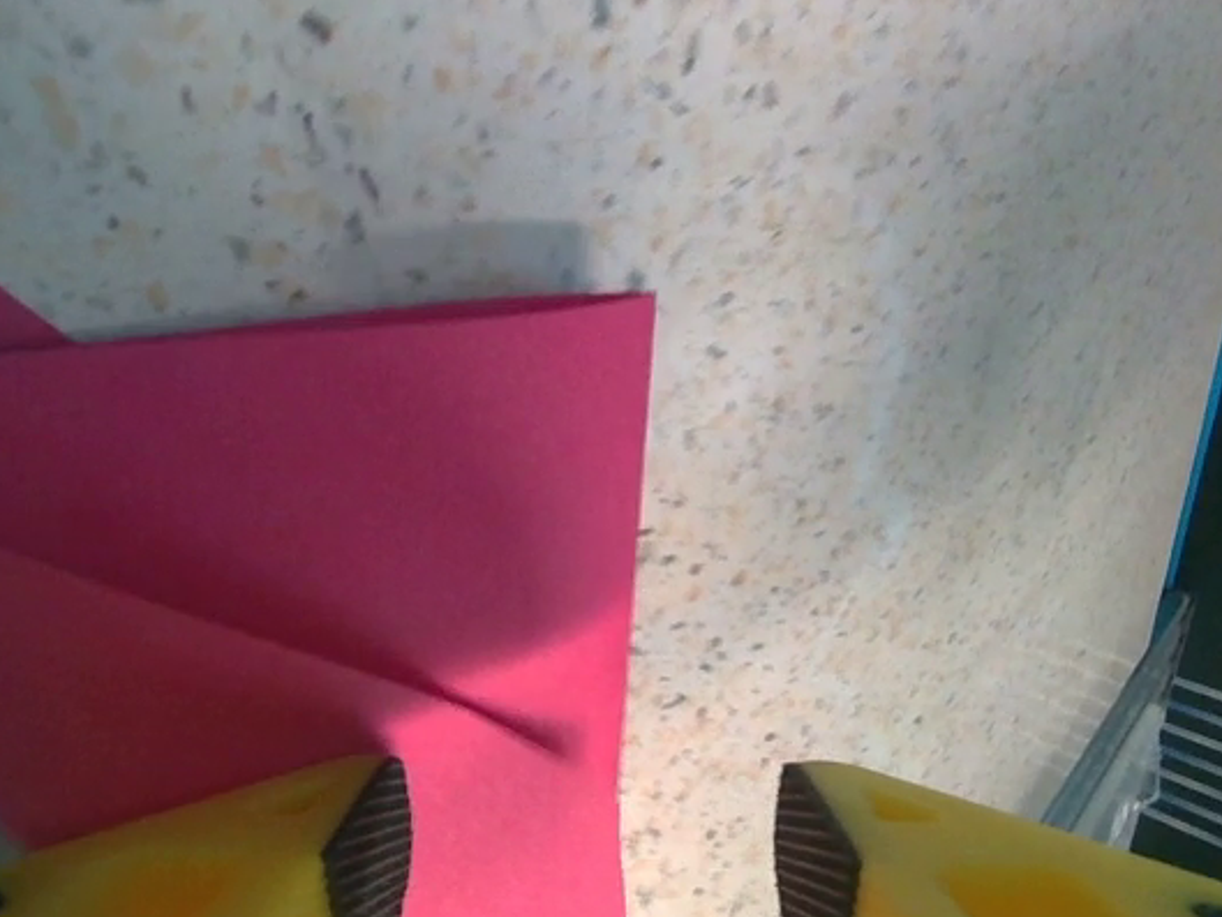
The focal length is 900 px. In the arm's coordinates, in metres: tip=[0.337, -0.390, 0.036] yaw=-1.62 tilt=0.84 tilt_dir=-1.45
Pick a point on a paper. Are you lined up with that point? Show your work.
Paper: at (155, 573)
Going straight down, the gripper lands at: (486, 733)
Offset right in the picture ~ -0.032 m
Offset up in the picture ~ 0.030 m
Picture right, in the arm's axes = (cos(yaw), sin(yaw)) = (cos(-1.62), sin(-1.62)) = (-0.049, -0.999)
Picture up, in the arm's axes = (-sin(yaw), cos(yaw)) = (0.999, -0.049)
Move = offset right * picture right + offset up * picture up = -0.032 * (-0.049, -0.999) + 0.030 * (0.999, -0.049) = (0.032, 0.030) m
Target = tip + move = (0.337, -0.390) + (0.032, 0.030) = (0.369, -0.360) m
Length of the move = sqrt(0.032**2 + 0.030**2) = 0.044 m
Lined up (within 0.02 m)? 0.044 >= 0.02, so no
